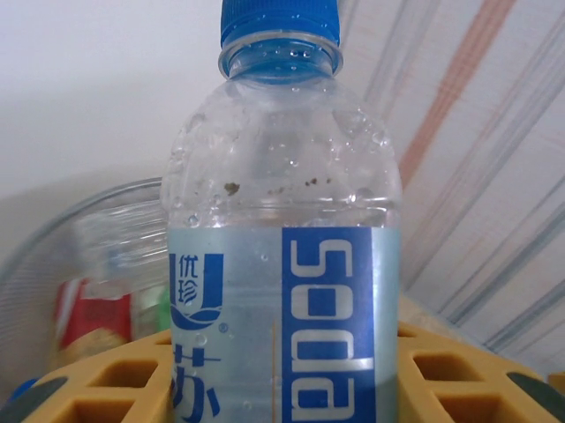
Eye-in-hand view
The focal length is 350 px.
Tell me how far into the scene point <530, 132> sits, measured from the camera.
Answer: 47.2 centimetres
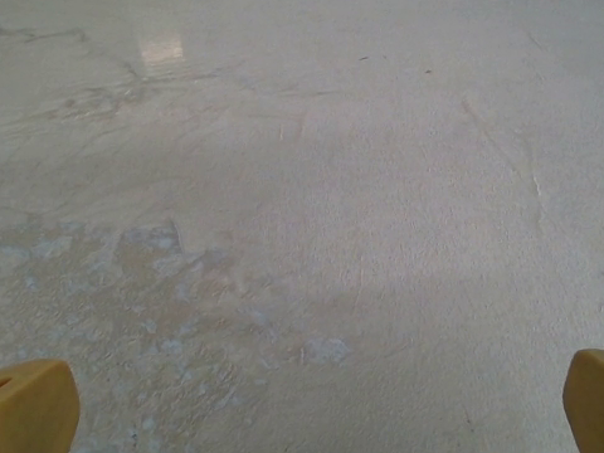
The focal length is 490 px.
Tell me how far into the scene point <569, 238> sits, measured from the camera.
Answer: 19.2 centimetres
